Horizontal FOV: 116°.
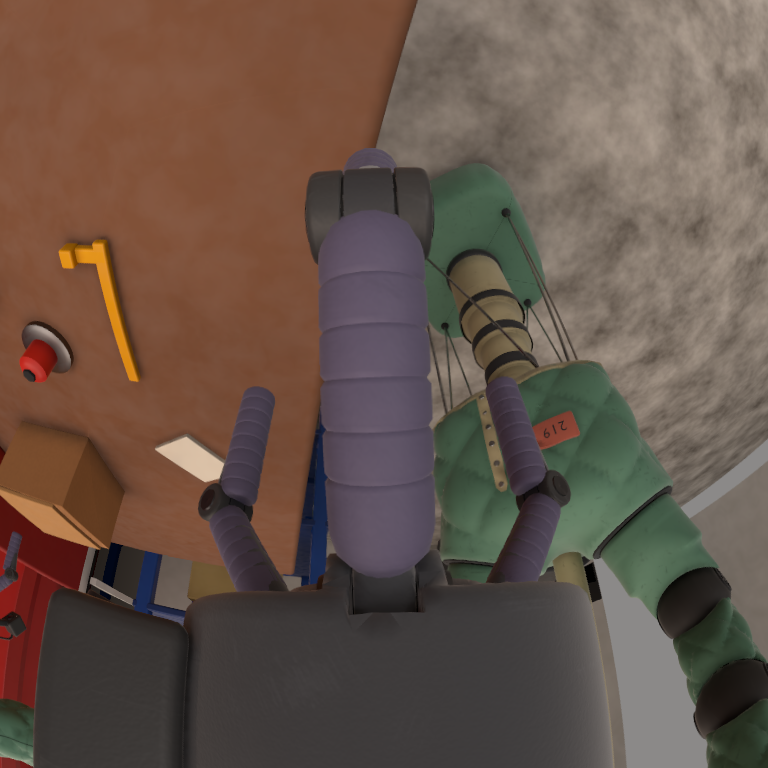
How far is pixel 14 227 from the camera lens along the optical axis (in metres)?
0.242

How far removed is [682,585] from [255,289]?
640 mm

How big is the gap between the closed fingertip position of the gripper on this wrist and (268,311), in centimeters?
26.2

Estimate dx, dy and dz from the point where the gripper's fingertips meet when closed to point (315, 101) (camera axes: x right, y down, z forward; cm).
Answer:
(-4.7, -18.8, 8.7)

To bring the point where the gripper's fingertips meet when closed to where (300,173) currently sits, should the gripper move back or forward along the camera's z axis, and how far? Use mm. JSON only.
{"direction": "forward", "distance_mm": 130}

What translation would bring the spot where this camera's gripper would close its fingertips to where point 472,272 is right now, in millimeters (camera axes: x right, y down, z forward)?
(241, -284, 842)

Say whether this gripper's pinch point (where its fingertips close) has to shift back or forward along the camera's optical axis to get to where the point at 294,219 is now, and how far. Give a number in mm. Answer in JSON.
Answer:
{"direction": "forward", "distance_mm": 160}

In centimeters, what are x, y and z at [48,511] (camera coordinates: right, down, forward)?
(-56.8, 21.6, 43.7)

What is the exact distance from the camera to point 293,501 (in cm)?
68.7

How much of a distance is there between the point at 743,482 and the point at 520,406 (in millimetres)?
6287

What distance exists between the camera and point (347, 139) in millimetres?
243

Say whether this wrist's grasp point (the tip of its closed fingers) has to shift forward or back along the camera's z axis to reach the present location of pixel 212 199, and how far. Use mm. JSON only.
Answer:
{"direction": "forward", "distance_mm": 138}

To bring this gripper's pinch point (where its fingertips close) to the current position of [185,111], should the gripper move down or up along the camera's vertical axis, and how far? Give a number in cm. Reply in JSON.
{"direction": "up", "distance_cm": 19.2}

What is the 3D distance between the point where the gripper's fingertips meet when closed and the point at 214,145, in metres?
0.237

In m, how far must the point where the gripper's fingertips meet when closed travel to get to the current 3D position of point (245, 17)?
0.257

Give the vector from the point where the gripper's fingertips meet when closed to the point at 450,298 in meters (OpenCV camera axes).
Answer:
(0.214, -0.255, 1.043)

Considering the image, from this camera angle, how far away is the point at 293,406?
0.474m

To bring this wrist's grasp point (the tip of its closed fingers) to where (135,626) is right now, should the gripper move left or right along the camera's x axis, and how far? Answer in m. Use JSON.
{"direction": "left", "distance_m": 0.031}

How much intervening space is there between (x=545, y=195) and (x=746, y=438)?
144.60 inches

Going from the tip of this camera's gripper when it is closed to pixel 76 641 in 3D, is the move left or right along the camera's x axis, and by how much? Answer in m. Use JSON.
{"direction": "left", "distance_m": 0.038}
